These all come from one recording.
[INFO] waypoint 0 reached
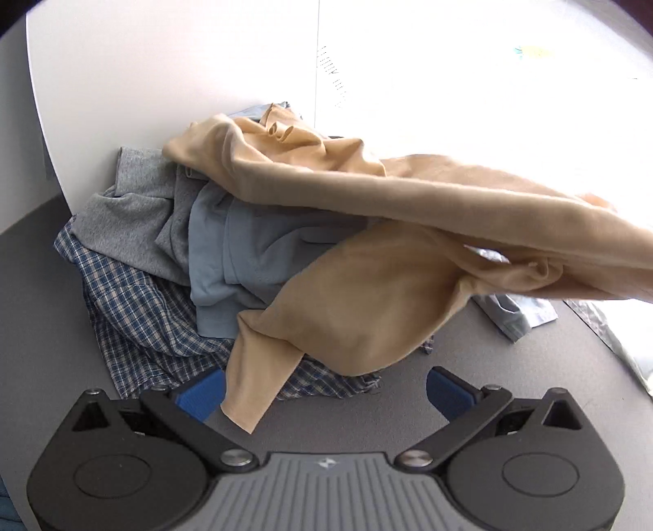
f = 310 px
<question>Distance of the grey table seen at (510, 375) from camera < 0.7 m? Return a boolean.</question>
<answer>True</answer>
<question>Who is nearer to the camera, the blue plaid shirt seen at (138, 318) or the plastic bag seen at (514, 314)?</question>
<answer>blue plaid shirt</answer>
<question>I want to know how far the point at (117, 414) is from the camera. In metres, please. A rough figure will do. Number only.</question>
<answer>0.07</answer>
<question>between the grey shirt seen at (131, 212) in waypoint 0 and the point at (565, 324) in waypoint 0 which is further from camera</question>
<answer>point at (565, 324) in waypoint 0</answer>
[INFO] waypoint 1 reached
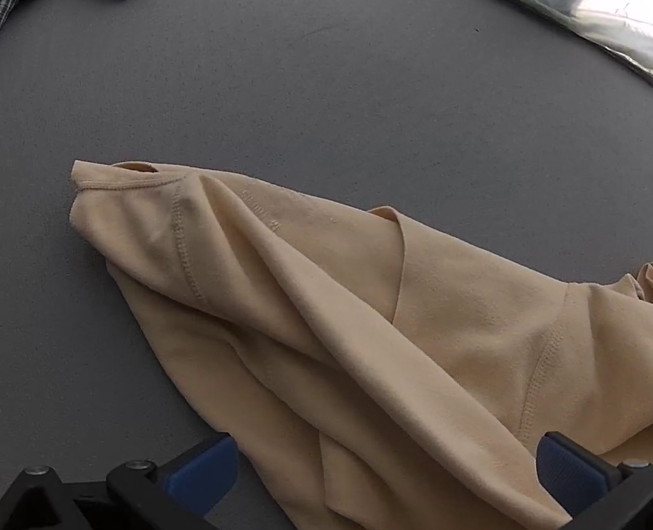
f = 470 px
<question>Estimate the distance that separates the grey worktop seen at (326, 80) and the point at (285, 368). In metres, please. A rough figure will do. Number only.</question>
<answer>0.20</answer>
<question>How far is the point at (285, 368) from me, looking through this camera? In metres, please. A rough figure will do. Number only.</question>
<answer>0.18</answer>
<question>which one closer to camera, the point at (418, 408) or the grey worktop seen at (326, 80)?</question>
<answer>point at (418, 408)</answer>
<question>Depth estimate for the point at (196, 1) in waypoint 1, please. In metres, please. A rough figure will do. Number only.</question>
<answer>0.32</answer>
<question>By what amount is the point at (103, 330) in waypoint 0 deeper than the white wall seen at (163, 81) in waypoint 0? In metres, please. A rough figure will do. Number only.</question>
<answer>0.06</answer>
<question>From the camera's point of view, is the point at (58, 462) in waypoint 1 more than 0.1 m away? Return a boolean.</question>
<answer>True</answer>
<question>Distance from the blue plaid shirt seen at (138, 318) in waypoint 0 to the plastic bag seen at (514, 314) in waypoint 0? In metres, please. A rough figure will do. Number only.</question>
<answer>0.43</answer>
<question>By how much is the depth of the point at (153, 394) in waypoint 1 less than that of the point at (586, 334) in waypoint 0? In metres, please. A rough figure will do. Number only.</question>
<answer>0.20</answer>
